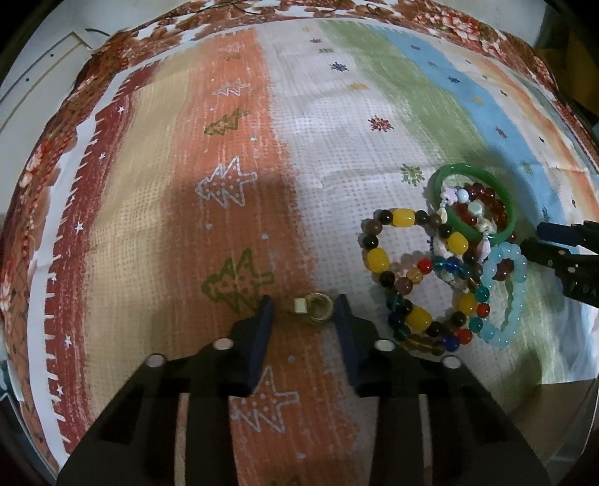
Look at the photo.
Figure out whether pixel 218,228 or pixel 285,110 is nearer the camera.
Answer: pixel 218,228
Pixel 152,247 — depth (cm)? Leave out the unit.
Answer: 13.2
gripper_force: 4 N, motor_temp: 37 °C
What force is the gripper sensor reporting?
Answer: The gripper force reading is 4 N.
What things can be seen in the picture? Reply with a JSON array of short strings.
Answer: ["striped cloth", "beaded bracelets", "green bangle", "small gold-coloured ring", "black gripper fingers"]
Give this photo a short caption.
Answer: Gripper over a ring beside beaded bracelets
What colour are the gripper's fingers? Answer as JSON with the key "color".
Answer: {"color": "black"}
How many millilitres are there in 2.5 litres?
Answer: There are 2500 millilitres in 2.5 litres.
